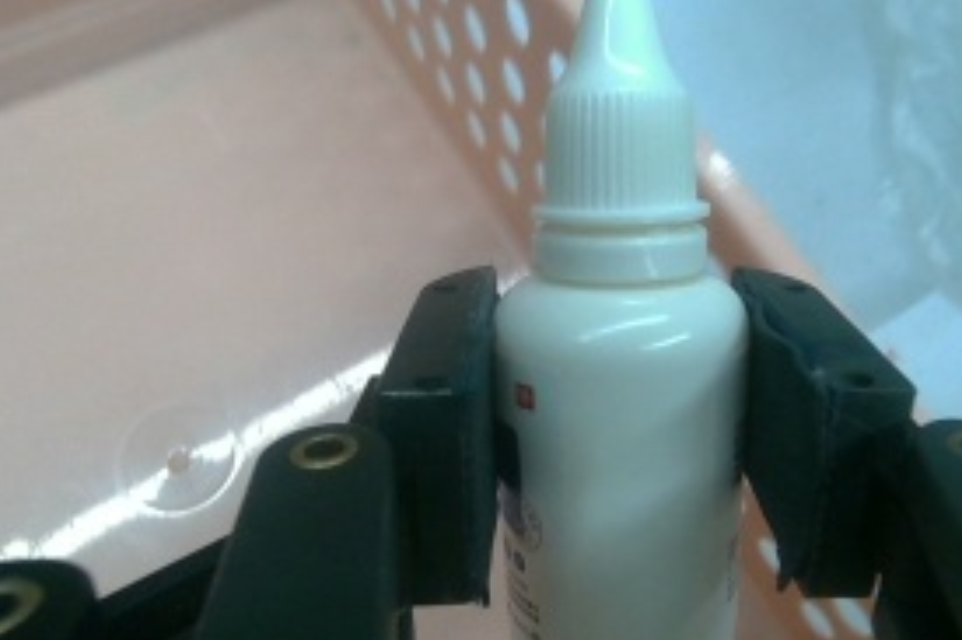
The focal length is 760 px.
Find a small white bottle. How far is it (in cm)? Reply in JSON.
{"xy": [620, 337], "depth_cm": 7.5}
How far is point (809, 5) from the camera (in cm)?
22.9
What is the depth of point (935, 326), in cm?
20.1
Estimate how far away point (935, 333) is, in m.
0.200
